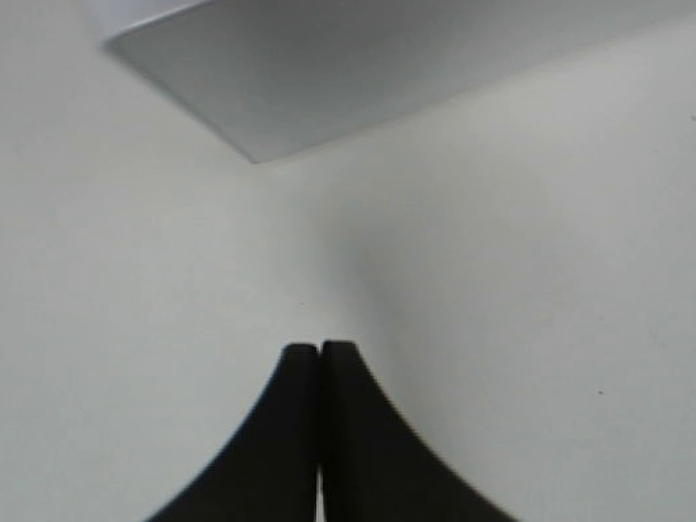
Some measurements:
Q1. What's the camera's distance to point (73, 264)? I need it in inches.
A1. 15.2 in

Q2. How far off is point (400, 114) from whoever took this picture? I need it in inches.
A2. 14.5 in

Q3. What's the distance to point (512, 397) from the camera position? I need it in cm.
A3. 39.0 cm

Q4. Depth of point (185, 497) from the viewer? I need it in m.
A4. 0.072 m

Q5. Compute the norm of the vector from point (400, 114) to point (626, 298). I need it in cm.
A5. 16.9 cm

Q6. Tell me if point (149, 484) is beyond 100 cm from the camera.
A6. no

